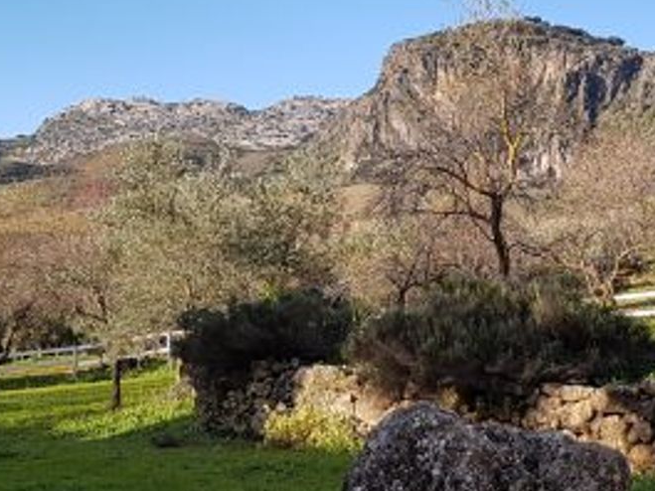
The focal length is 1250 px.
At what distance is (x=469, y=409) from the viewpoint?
1823cm

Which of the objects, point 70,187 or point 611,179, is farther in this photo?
point 70,187

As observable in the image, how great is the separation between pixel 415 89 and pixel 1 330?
23.0 meters

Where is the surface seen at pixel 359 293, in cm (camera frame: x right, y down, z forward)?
(84, 123, 3191)

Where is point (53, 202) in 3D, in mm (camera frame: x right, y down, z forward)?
(-10999, -1753, 51044)

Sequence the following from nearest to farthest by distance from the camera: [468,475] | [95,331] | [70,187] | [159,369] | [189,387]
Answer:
[468,475] < [189,387] < [95,331] < [159,369] < [70,187]

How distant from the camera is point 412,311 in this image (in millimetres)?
19179

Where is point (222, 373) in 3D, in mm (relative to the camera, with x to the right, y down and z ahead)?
(-1898, 2327, 22960)

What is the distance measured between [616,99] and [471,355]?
81.7ft

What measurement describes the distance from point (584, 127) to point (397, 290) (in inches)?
351

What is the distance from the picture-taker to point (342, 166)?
4107cm

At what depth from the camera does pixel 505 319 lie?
18440 mm

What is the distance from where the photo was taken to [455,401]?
18306mm

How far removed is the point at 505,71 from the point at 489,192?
290cm

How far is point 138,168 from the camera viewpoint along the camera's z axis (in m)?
37.5

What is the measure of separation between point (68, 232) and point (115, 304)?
10.2m

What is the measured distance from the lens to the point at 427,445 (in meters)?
5.97

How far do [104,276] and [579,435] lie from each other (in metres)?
22.0

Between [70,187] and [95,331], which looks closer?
[95,331]

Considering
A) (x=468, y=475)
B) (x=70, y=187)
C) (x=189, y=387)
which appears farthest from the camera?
(x=70, y=187)

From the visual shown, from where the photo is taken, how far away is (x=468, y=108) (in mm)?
27121

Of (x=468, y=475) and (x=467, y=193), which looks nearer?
(x=468, y=475)

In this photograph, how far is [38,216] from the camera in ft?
162
